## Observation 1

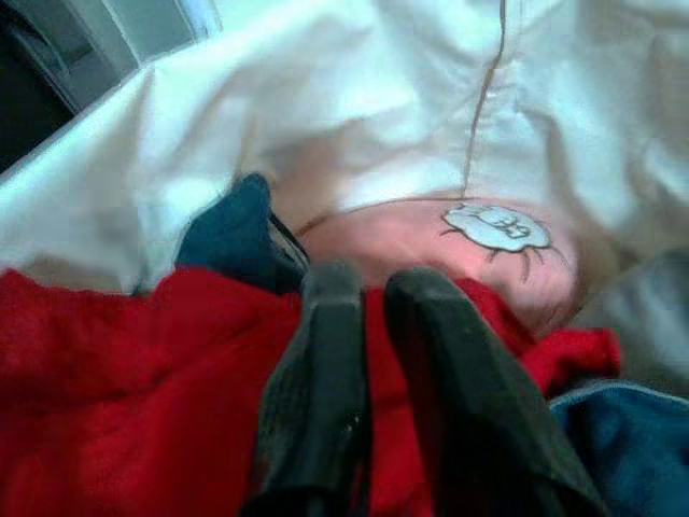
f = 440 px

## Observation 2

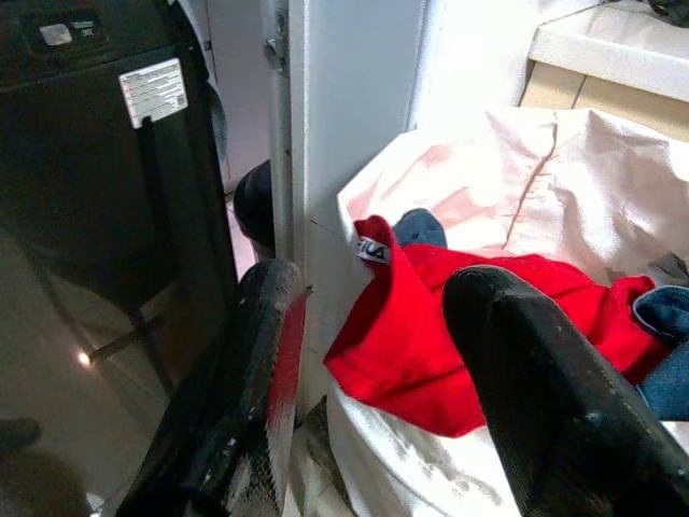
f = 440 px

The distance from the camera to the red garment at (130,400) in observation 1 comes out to 18 centimetres.
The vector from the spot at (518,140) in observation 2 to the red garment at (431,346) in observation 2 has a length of 32 centimetres.
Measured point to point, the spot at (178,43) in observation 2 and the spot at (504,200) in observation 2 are 38 centimetres apart.
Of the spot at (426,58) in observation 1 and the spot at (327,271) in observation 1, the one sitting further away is the spot at (426,58) in observation 1.
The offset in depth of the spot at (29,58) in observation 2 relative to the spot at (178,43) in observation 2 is -9 centimetres.
